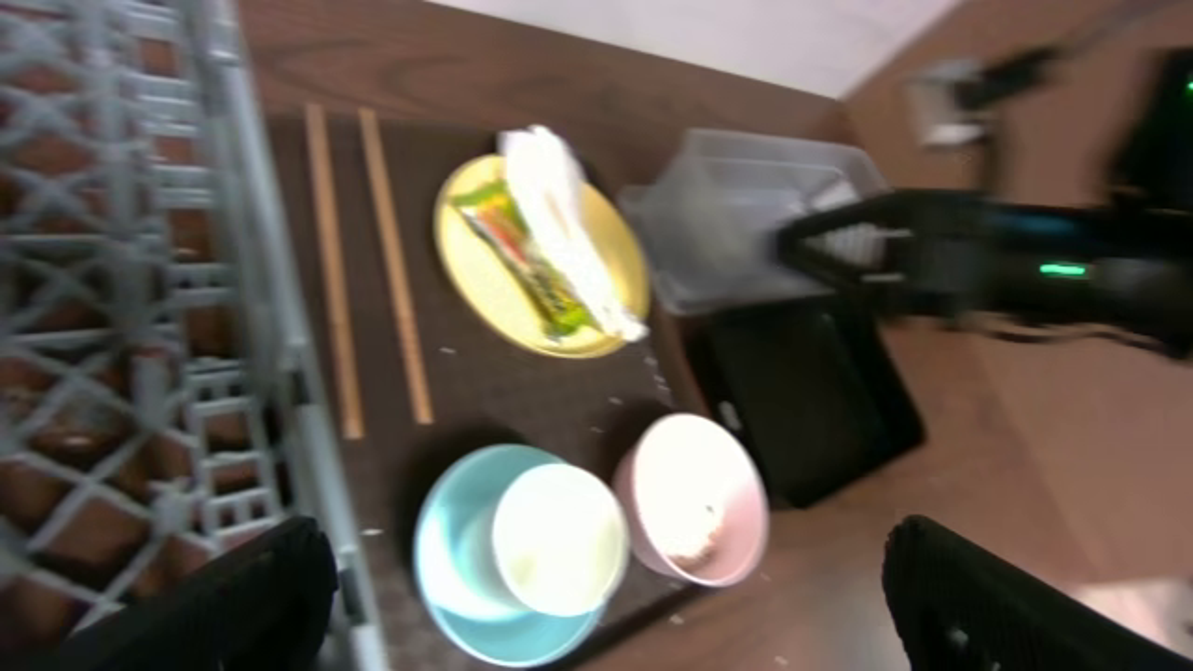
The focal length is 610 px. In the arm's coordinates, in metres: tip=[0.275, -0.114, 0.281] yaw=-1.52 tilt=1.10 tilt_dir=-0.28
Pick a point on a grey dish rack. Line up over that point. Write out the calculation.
Grey dish rack: pixel (168, 438)
Where the gripper would land: (294, 649)
Offset right in the image ~ -0.083 m
Offset up in the image ~ 0.089 m
Image right, in the arm's axes = (cos(yaw), sin(yaw)) = (cos(-1.52), sin(-1.52)) = (0.051, -0.999)
Image up, in the arm's axes = (-sin(yaw), cos(yaw)) = (0.999, 0.051)
Move = offset right * image right + offset up * image up = -0.083 * (0.051, -0.999) + 0.089 * (0.999, 0.051) = (0.085, 0.087) m
New position = tip + move = (0.275, -0.114) + (0.085, 0.087) = (0.360, -0.027) m
Length of the move = sqrt(0.085**2 + 0.087**2) = 0.122 m
Lined up before moving (within 0.02 m)? 0.122 >= 0.02, so no
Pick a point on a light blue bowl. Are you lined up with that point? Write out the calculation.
Light blue bowl: pixel (511, 640)
Where the gripper would land: (294, 649)
Offset right in the image ~ 0.111 m
Offset up in the image ~ 0.009 m
Image right, in the arm's axes = (cos(yaw), sin(yaw)) = (cos(-1.52), sin(-1.52)) = (0.051, -0.999)
Image up, in the arm's axes = (-sin(yaw), cos(yaw)) = (0.999, 0.051)
Move = offset right * image right + offset up * image up = 0.111 * (0.051, -0.999) + 0.009 * (0.999, 0.051) = (0.015, -0.110) m
New position = tip + move = (0.275, -0.114) + (0.015, -0.110) = (0.290, -0.224) m
Length of the move = sqrt(0.015**2 + (-0.110)**2) = 0.111 m
Lined up (within 0.02 m)? 0.111 >= 0.02, so no
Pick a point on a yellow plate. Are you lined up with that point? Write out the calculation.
Yellow plate: pixel (487, 286)
Where the gripper would land: (294, 649)
Offset right in the image ~ 0.074 m
Offset up in the image ~ 0.247 m
Image right, in the arm's axes = (cos(yaw), sin(yaw)) = (cos(-1.52), sin(-1.52)) = (0.051, -0.999)
Image up, in the arm's axes = (-sin(yaw), cos(yaw)) = (0.999, 0.051)
Move = offset right * image right + offset up * image up = 0.074 * (0.051, -0.999) + 0.247 * (0.999, 0.051) = (0.251, -0.061) m
New position = tip + move = (0.275, -0.114) + (0.251, -0.061) = (0.526, -0.175) m
Length of the move = sqrt(0.251**2 + (-0.061)**2) = 0.258 m
Lined up (within 0.02 m)? 0.258 >= 0.02, so no
